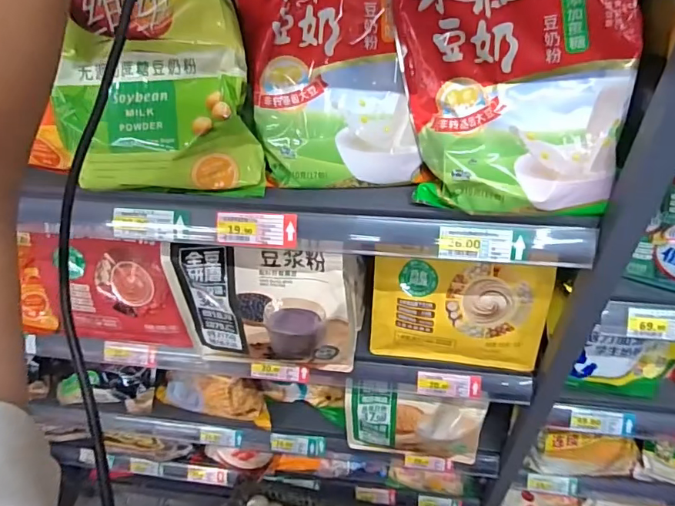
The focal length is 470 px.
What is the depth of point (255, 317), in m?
0.645
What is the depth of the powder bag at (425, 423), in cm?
86.8
